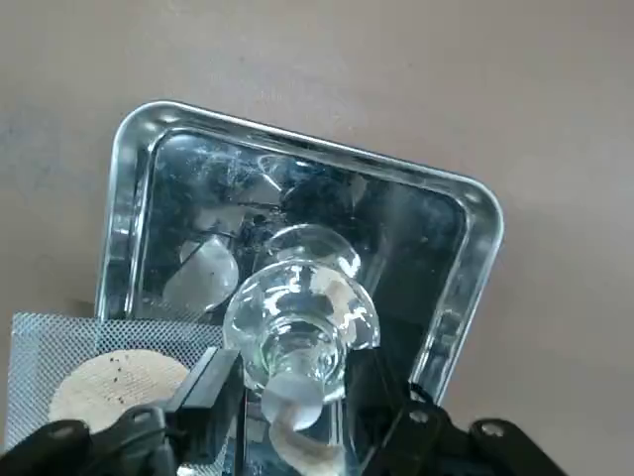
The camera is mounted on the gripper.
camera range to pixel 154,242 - 0.22 m
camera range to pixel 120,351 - 0.22 m
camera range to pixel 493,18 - 0.19 m
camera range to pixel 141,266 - 0.22 m
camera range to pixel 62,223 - 0.22 m
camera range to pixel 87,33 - 0.20 m
